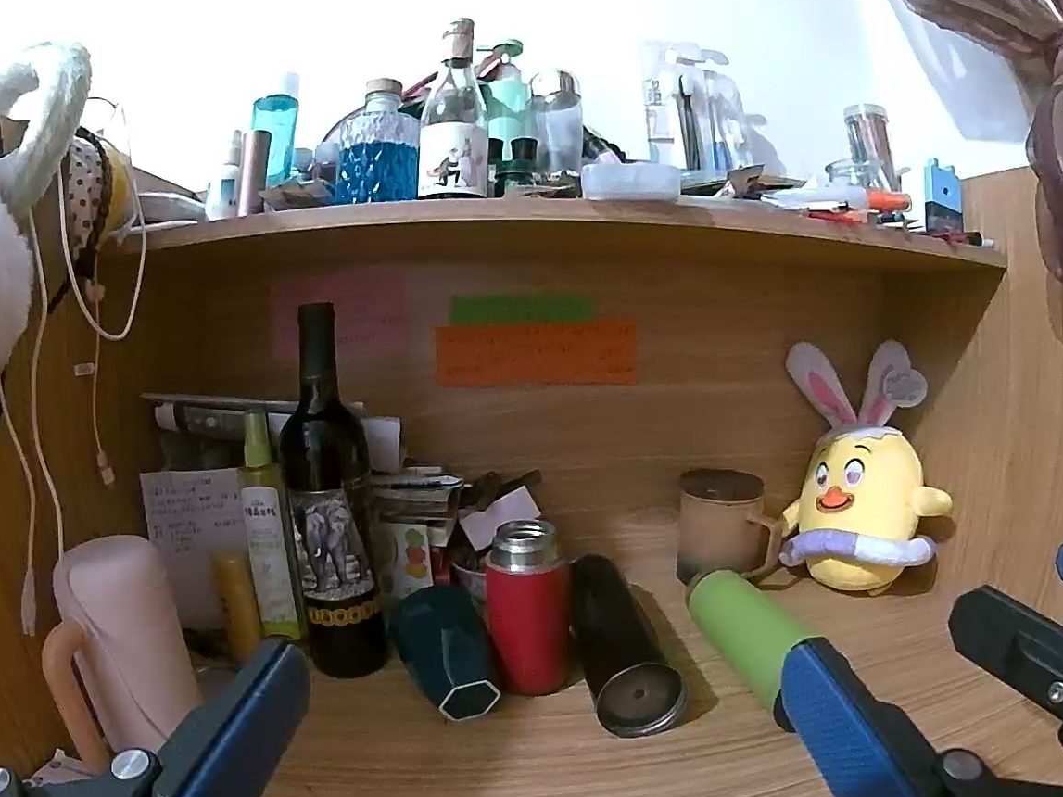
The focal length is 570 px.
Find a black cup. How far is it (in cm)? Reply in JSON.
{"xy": [637, 691], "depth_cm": 36.4}
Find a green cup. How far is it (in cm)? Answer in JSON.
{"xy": [744, 625], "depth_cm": 40.2}
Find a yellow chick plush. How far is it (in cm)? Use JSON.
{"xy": [863, 499], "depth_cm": 50.5}
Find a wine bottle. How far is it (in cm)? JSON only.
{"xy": [322, 445], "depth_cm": 39.0}
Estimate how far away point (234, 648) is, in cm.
43.0
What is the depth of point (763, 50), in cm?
51.8
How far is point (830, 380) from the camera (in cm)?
57.7
